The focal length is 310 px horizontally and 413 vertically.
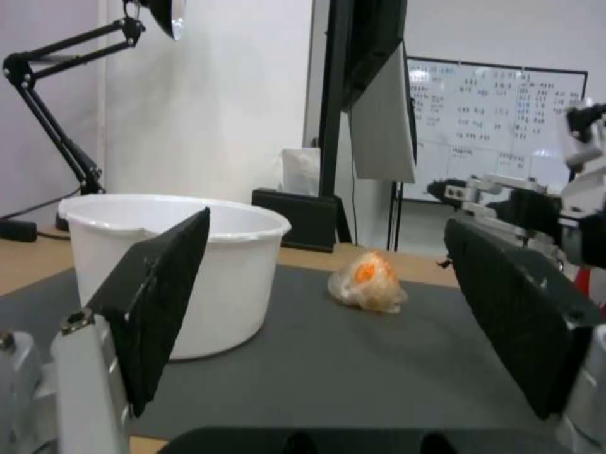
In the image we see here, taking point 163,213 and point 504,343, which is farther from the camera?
point 163,213

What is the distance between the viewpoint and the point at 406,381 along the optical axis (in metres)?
0.29

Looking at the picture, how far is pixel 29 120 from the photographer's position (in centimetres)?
79.9

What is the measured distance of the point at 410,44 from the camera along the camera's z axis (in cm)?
273.9

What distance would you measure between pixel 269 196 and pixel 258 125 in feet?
0.64

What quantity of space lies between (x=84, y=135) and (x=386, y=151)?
1564 millimetres

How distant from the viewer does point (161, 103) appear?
82.8cm

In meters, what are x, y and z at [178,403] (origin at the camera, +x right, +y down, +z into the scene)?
(-0.093, 0.100, 0.228)

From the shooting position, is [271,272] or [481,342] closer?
[271,272]

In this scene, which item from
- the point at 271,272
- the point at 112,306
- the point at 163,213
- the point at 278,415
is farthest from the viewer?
the point at 163,213

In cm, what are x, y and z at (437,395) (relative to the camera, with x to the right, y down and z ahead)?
(12.1, 11.4, 27.2)

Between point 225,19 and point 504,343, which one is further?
point 225,19

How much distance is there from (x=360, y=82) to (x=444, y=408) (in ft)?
3.15

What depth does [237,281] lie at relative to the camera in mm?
277

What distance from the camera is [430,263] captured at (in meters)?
0.75

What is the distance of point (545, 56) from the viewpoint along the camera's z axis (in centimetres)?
271.0

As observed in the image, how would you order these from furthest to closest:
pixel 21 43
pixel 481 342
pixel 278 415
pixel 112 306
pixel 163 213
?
1. pixel 21 43
2. pixel 163 213
3. pixel 481 342
4. pixel 278 415
5. pixel 112 306

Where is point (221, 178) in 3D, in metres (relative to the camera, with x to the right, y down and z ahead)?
(-0.222, -0.102, 0.842)

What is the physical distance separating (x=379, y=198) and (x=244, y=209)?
266.3 centimetres

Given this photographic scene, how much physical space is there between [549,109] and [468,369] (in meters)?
3.22

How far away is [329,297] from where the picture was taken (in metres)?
0.46

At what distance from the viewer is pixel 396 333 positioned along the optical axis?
1.231ft

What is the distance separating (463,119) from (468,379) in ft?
9.30
